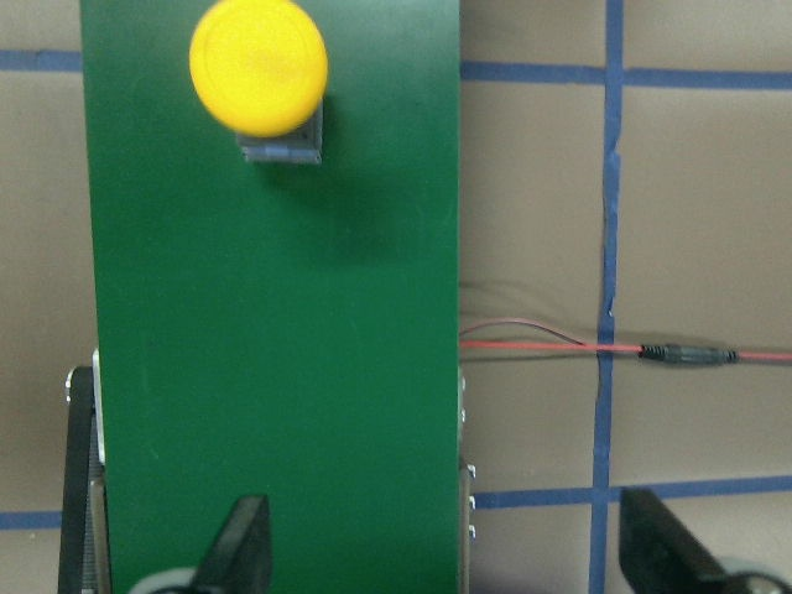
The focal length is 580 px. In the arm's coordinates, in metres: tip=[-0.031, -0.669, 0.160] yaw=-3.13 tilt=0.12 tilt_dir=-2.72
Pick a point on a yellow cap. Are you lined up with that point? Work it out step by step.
Yellow cap: pixel (256, 50)
Where the gripper would land: (403, 418)
Offset right in the picture ≈ -0.047 m
Offset up in the picture ≈ 0.126 m
Picture right, in the arm's axes = (cos(yaw), sin(yaw)) = (cos(-3.13), sin(-3.13)) = (-1.000, -0.012)
Picture up, in the arm's axes = (-sin(yaw), cos(yaw)) = (0.012, -1.000)
Move = offset right · picture right + offset up · picture up = -0.047 · (-1.000, -0.012) + 0.126 · (0.012, -1.000) = (0.049, -0.125) m
Goal = tip + move = (-0.031, -0.669) + (0.049, -0.125) = (0.018, -0.794) m
Length of the move = √(0.049² + (-0.125)²) = 0.134 m
Lined up (within 0.02 m)? 0.134 ≥ 0.02, so no
